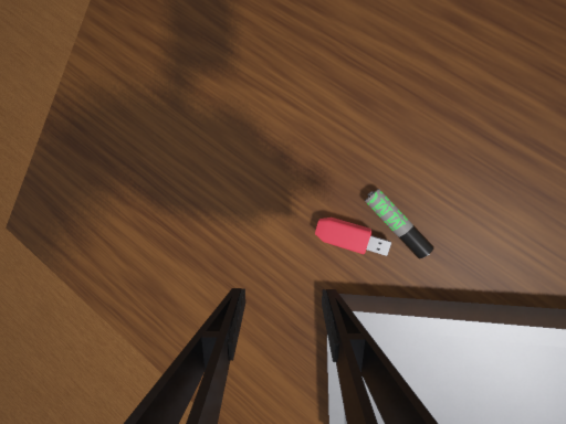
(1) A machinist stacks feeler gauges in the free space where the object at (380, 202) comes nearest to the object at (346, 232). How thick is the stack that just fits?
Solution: about 0.005 meters
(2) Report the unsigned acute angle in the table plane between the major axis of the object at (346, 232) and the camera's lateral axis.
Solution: about 14 deg
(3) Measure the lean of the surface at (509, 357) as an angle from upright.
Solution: about 90 deg
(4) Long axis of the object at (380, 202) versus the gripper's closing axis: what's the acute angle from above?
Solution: about 46 deg
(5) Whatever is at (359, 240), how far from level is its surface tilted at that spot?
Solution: about 0 deg
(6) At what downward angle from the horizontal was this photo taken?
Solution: about 73 deg
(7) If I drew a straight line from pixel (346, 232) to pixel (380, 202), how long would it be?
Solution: about 0.025 meters
